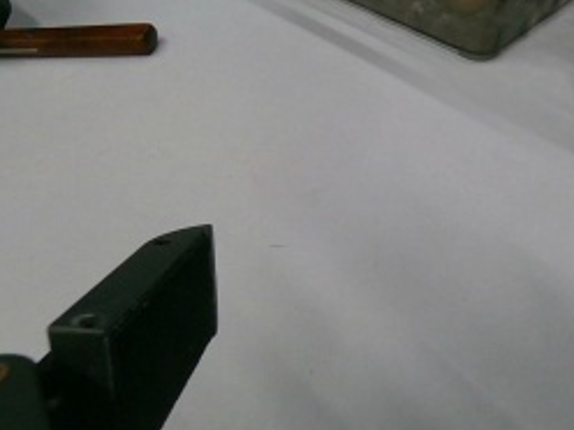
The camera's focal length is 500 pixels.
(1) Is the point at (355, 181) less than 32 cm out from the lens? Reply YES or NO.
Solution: YES
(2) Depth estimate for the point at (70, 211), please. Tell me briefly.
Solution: 19.3 cm.
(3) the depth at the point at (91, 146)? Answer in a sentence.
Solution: It's about 21.7 cm away.
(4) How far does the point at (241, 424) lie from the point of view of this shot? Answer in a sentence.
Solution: It's roughly 13.0 cm from the lens.
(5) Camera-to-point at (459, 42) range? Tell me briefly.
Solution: Maybe 21.4 cm.
